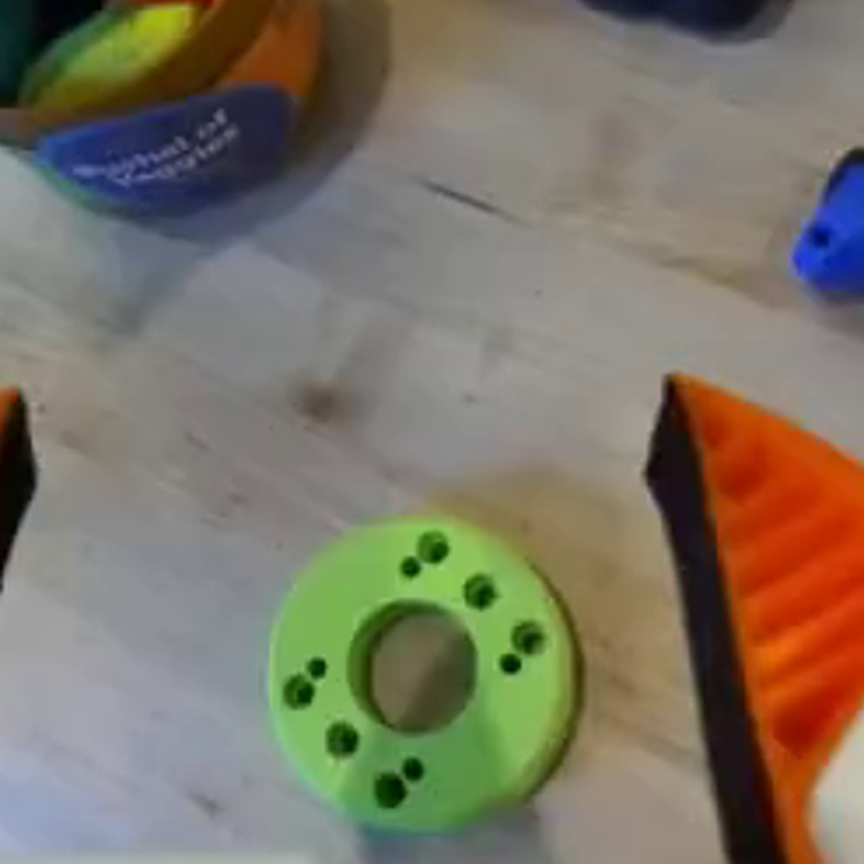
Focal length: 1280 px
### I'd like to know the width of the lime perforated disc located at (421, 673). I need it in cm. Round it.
Around 9cm

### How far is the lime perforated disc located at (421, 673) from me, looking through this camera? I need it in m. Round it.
Around 0.38m

